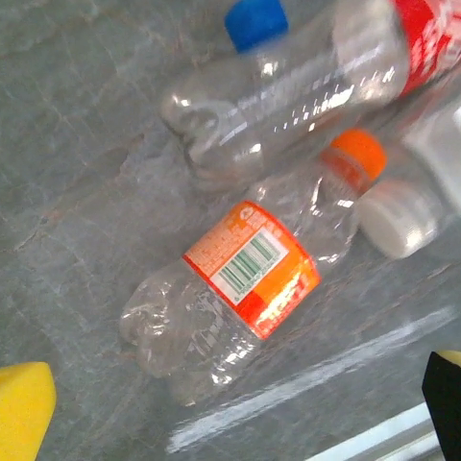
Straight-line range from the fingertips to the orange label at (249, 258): 7.3 centimeters.
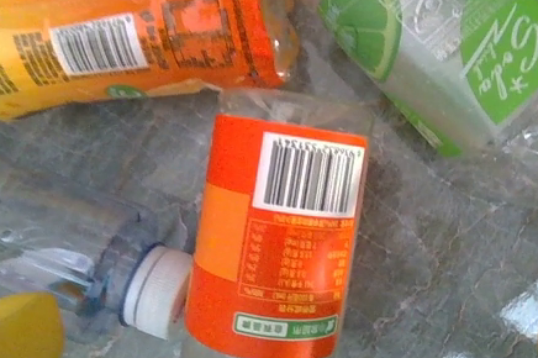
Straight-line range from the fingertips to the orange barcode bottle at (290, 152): 6.5 centimeters.
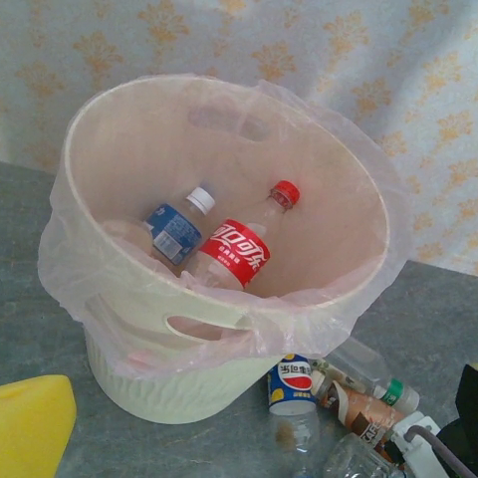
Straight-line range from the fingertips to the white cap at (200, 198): 38.0 centimeters.
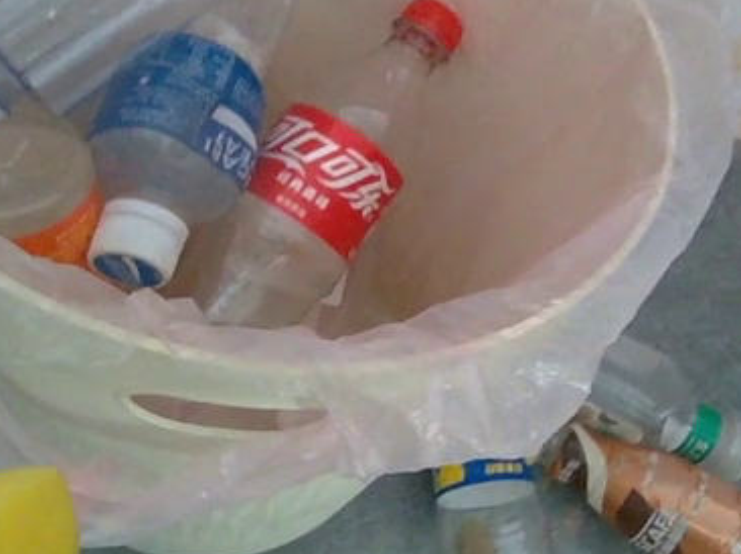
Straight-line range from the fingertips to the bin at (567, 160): 25.0 centimeters.
